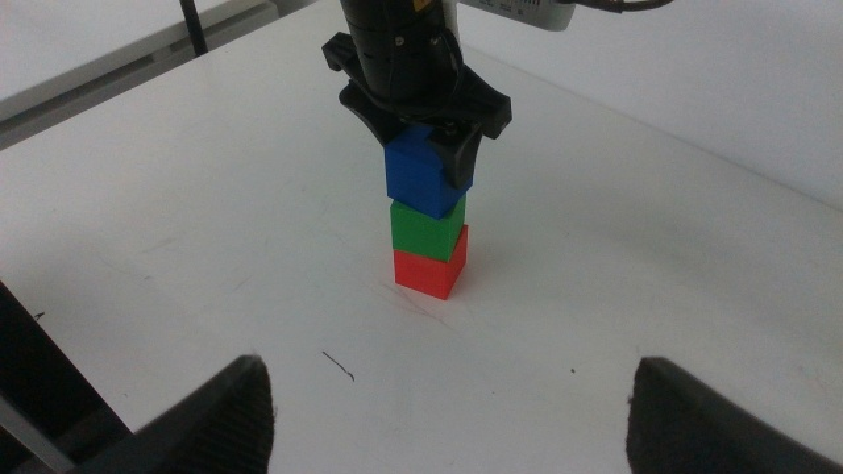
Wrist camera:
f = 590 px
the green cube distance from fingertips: 352 millimetres
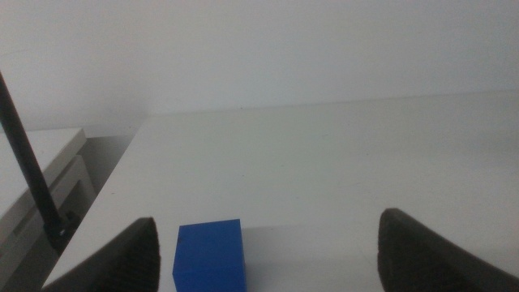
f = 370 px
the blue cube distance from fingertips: 167 millimetres
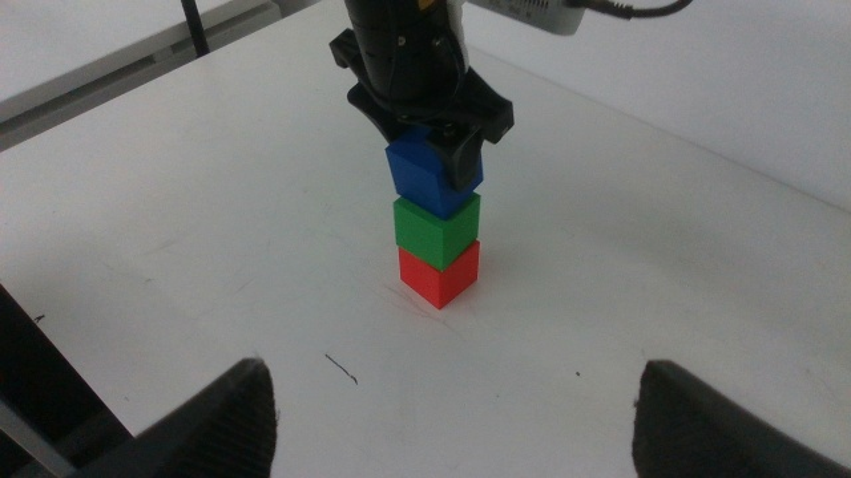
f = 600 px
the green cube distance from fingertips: 345 millimetres
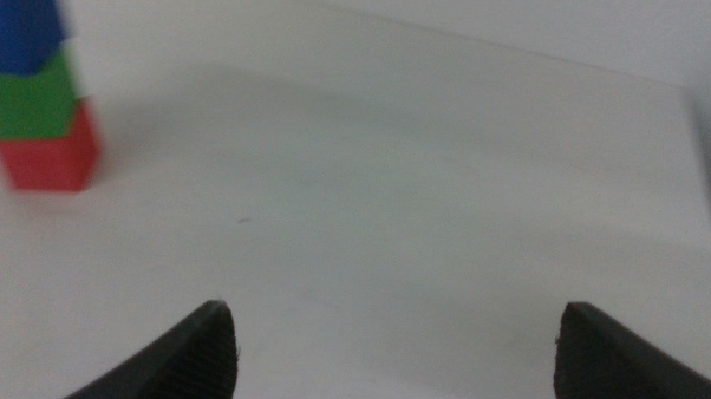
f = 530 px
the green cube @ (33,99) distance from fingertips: 323 millimetres
